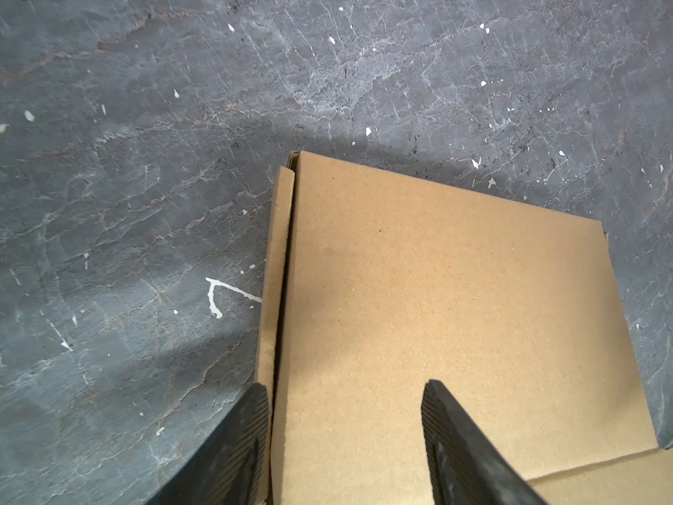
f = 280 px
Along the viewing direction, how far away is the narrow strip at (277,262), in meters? around 0.140 meters
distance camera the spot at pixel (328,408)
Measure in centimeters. around 12.9 centimeters
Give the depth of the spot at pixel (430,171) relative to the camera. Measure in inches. around 9.4 inches
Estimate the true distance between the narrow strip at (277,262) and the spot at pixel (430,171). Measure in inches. around 6.5 inches
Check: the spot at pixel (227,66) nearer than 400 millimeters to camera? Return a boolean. true
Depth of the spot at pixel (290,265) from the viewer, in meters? around 0.139 meters
